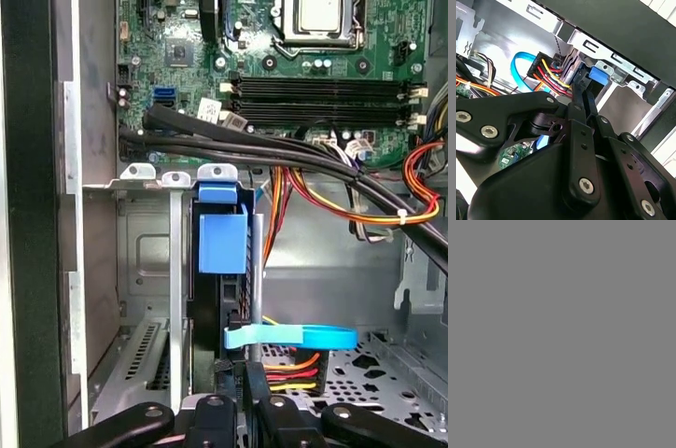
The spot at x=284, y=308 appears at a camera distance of 32 centimetres.
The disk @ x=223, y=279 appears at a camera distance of 17 centimetres.
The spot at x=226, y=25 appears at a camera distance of 28 centimetres.
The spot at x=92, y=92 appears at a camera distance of 23 centimetres.
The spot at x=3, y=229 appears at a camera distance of 31 centimetres.
